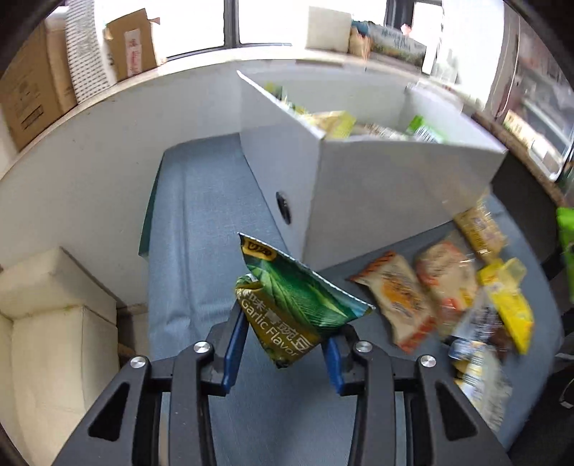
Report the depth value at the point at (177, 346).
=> 0.142 meters.
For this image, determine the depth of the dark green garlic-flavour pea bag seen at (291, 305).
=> 0.093 meters.
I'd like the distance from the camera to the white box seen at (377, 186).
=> 0.117 meters.
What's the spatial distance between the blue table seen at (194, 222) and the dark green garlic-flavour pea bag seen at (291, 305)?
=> 0.161 meters.
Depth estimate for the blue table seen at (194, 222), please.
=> 0.213 meters.
